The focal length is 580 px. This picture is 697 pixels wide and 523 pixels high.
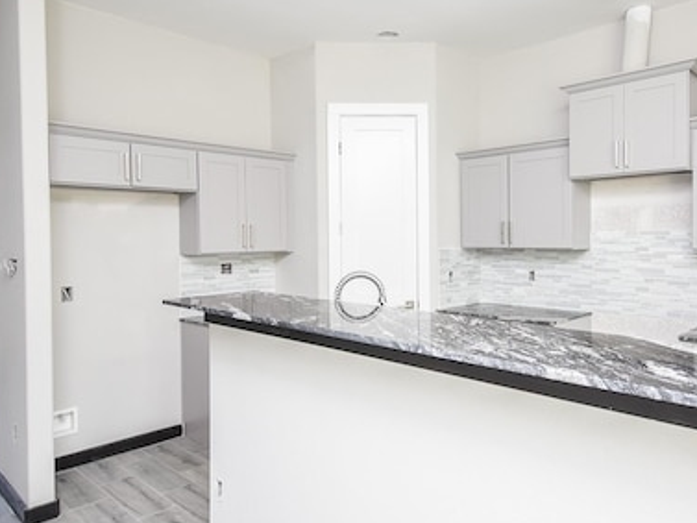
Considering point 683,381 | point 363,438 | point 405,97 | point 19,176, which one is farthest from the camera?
point 405,97

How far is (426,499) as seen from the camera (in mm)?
1565

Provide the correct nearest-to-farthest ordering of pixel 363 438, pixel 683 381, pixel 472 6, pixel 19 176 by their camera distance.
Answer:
1. pixel 683 381
2. pixel 363 438
3. pixel 19 176
4. pixel 472 6

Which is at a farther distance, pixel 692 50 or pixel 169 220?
pixel 169 220

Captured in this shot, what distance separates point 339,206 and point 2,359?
7.63ft

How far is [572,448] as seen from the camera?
123 cm

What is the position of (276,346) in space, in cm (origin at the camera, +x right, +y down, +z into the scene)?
(-25, 30, 211)

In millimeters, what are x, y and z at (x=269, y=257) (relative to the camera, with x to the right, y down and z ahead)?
(-634, -32, 4843)

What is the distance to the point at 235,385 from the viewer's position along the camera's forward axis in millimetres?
2331

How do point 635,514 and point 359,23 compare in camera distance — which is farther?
point 359,23

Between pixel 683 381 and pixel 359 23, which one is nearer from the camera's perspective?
pixel 683 381

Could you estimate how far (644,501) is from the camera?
1.11 meters

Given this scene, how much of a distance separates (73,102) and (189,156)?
762mm

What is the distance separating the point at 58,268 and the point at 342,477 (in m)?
2.81

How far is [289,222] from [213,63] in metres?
1.34

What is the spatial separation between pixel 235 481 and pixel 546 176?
9.54ft

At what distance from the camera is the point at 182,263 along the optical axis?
4420 millimetres

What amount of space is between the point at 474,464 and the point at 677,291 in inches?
113

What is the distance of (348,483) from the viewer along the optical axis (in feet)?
5.97

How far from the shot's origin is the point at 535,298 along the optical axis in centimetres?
441

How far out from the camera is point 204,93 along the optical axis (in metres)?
4.51

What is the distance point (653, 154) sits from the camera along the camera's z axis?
11.2 ft

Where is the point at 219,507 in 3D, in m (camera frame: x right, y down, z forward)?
(-0.51, 0.99, 2.42)
